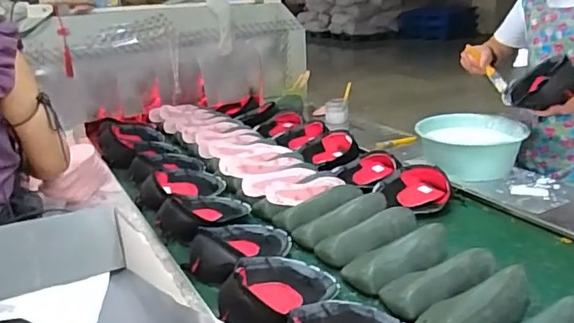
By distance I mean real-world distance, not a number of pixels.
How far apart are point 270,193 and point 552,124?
2.827 feet

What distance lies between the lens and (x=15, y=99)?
105.8 centimetres

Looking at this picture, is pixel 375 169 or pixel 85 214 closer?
pixel 85 214

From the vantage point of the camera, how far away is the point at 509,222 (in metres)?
1.286

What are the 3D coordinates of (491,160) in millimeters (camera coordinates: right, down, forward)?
(577, -3, 1457)

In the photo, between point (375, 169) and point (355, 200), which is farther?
point (375, 169)

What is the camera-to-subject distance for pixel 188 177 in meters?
1.527

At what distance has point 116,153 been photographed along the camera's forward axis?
1.723 meters

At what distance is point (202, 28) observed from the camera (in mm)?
2271

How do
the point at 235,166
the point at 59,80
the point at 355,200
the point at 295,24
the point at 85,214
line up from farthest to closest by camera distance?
the point at 295,24, the point at 59,80, the point at 235,166, the point at 355,200, the point at 85,214

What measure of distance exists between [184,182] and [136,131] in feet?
1.978

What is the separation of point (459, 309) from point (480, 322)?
39mm

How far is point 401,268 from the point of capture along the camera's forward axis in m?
1.007

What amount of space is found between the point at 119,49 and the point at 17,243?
4.183 ft

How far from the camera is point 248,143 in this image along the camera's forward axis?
176.1 cm

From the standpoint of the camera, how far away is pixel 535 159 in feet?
5.136

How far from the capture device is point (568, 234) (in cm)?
117.0

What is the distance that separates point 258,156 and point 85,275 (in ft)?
2.299

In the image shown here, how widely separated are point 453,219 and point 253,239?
0.516 meters

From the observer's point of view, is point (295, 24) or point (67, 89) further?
point (295, 24)

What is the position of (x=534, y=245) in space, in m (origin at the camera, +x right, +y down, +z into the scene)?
(0.553, 0.186, 1.152)

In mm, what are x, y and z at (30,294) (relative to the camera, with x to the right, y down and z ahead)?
(-494, 256, 992)

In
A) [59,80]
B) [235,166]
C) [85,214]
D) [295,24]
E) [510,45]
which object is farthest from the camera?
[295,24]
